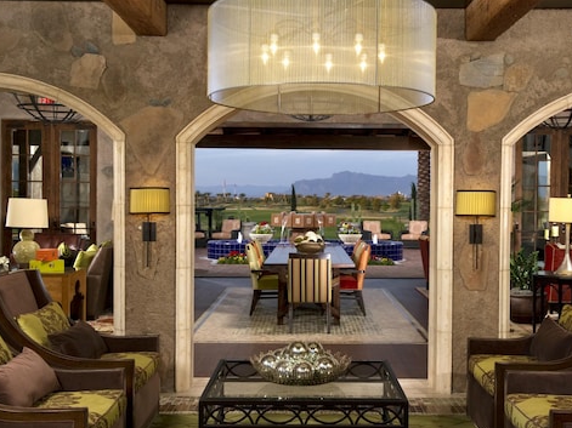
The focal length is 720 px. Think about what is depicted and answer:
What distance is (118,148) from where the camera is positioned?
5.76 m

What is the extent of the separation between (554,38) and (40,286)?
14.0 ft

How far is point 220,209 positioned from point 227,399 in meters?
18.0

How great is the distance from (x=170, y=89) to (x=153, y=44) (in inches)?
14.7

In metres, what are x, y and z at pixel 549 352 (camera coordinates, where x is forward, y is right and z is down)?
(4.41, 1.64, 0.86)

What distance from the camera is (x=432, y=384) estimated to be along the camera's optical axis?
19.0ft

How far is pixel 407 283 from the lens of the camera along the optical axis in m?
12.7

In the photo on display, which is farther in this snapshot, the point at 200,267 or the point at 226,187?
the point at 226,187

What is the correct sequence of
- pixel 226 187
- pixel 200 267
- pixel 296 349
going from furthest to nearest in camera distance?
1. pixel 226 187
2. pixel 200 267
3. pixel 296 349

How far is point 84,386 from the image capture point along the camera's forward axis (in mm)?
4016

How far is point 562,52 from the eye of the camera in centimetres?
564

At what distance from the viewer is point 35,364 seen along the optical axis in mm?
3749

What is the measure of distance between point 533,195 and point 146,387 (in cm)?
907

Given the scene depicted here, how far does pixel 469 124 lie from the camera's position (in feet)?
18.7

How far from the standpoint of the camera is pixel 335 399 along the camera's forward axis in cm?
371

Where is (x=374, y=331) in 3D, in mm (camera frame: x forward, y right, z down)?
(8061, 998, 1325)

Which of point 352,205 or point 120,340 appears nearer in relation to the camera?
point 120,340

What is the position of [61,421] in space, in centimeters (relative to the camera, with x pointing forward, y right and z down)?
(320, -99, 91)

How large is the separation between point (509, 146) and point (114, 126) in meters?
3.14

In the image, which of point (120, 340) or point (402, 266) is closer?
point (120, 340)

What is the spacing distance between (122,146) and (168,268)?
3.40 feet

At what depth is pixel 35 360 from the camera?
12.4 ft

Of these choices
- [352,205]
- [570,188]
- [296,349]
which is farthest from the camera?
[352,205]
